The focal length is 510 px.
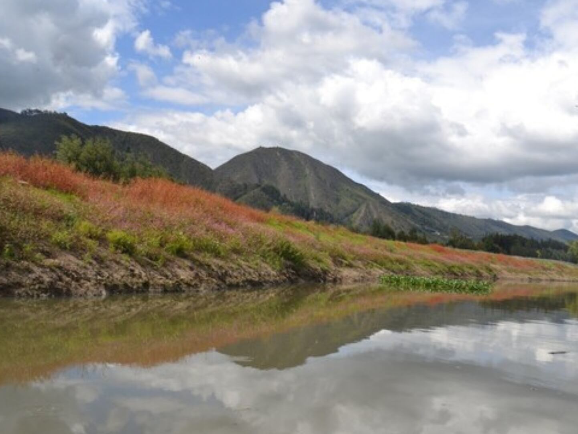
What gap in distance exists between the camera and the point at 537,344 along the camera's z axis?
9.35m

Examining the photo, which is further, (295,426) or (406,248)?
(406,248)

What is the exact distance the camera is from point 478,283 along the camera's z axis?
28713 millimetres

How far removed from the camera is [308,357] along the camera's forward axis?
7095 mm

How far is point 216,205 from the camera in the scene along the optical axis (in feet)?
81.7

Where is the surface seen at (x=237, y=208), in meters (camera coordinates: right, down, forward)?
(-2.86, -0.48, 28.12)

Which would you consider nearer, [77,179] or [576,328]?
[576,328]

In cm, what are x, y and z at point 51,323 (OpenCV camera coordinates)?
(-392, 176, 827)

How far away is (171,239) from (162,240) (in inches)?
12.2

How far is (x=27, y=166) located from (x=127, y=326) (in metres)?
12.7

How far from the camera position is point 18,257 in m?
11.4

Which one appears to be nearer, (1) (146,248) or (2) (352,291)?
(1) (146,248)

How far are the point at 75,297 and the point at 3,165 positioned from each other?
8529 mm

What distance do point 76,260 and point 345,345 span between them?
25.4ft

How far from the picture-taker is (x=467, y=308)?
620 inches

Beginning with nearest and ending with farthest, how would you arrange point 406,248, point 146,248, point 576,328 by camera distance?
point 576,328 → point 146,248 → point 406,248

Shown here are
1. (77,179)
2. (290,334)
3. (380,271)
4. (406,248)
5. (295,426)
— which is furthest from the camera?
(406,248)

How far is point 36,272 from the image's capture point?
11.3 m

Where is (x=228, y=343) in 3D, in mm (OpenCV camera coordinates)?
(-928, 1947, 7794)

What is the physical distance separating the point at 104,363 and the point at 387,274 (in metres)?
26.8

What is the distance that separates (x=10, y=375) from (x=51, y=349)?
1.32 metres

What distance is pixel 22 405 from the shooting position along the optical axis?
4.36 meters

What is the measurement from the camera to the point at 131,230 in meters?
15.5
